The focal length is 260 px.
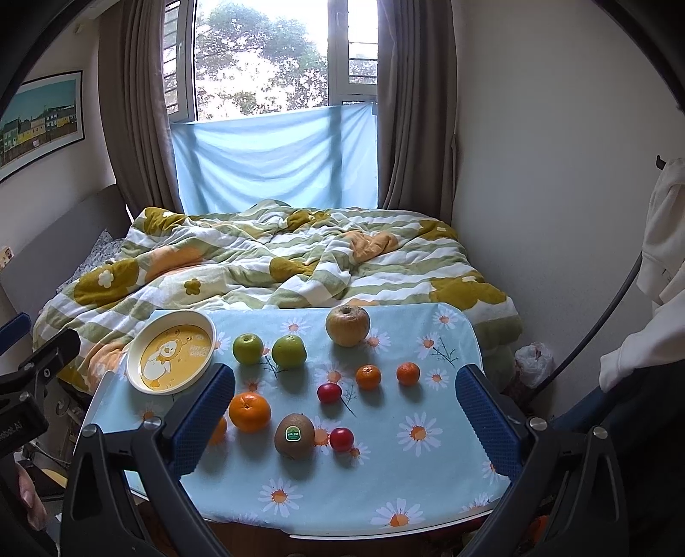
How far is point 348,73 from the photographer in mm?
1138

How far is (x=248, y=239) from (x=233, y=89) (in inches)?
41.09

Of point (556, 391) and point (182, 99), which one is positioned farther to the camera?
point (182, 99)

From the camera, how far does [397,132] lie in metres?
1.214

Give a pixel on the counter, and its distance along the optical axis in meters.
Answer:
(428, 480), 0.257 meters

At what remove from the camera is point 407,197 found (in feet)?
4.766

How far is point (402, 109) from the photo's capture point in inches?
43.67

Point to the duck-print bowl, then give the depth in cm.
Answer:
(171,352), 41.1 cm

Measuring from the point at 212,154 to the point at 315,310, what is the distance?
1.448 m

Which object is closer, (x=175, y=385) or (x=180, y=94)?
(x=175, y=385)

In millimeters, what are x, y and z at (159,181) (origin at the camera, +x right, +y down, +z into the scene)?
(-1126, -682, 1217)

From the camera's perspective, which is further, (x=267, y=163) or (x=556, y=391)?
(x=267, y=163)

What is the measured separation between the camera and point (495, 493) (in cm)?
22.2

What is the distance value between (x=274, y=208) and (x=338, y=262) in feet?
2.134

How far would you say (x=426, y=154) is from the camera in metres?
1.291

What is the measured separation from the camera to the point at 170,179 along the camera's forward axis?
1241 mm

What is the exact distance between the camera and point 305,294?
2.402ft

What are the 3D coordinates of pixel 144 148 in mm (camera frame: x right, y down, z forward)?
(-1181, -856, 1044)

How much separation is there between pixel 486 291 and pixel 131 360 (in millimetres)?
853

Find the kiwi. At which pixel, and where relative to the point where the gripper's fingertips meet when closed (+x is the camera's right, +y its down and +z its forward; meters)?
(294, 435), offset (-0.060, 0.137, 0.155)
